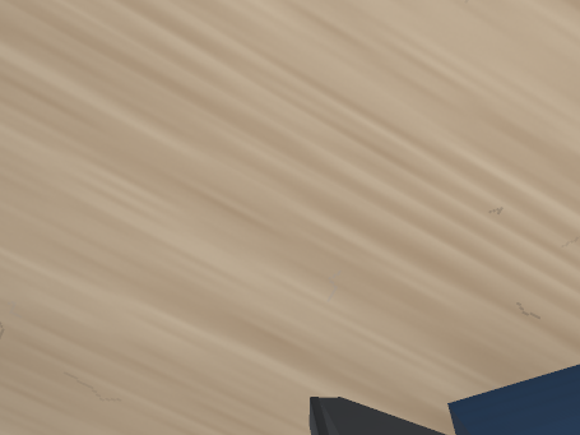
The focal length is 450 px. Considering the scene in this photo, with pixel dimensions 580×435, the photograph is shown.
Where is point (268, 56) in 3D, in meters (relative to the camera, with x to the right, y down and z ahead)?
(-0.005, -0.038, 0.106)

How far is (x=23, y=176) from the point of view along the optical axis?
10.5 centimetres

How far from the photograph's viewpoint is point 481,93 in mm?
113

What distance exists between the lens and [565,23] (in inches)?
4.41

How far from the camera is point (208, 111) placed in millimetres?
107

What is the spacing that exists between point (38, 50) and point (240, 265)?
0.230 feet

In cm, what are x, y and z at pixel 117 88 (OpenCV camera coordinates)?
(-4.1, -3.1, 10.4)

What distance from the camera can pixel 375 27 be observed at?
0.352 feet

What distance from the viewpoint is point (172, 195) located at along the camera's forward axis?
0.360ft

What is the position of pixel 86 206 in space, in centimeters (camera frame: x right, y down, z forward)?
(-5.1, -0.3, 10.8)

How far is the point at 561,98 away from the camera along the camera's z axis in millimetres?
115

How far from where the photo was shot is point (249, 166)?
0.11 m

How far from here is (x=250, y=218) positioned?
11.3cm

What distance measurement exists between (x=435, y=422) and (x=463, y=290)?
40mm

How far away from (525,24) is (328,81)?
0.05m
